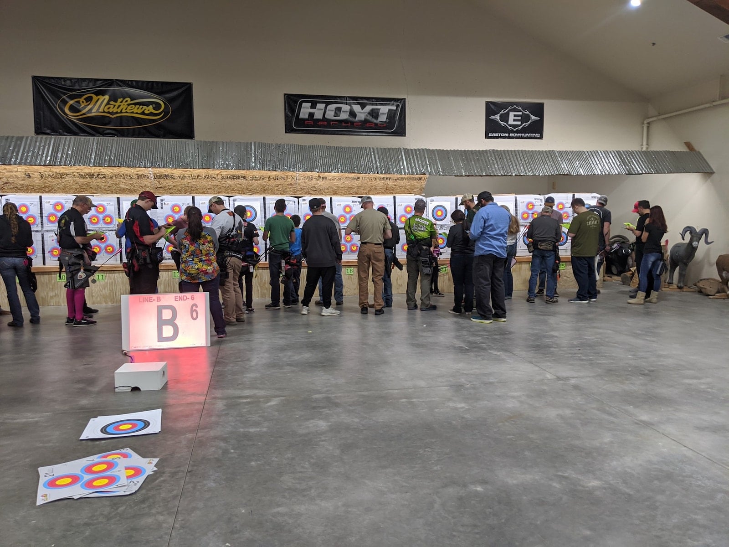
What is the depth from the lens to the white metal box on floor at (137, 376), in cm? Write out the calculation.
Edge pixels: (114, 377), (167, 375)
Actual size parallel to the image plane ≈ 39.7 cm
Apparent size = sqrt((167 - 114)^2 + (377 - 375)^2) = 53 px
Focal length ≈ 520 px
Depth = focal length * actual size / apparent size = 520 * 39.7 / 53 = 389.5 cm
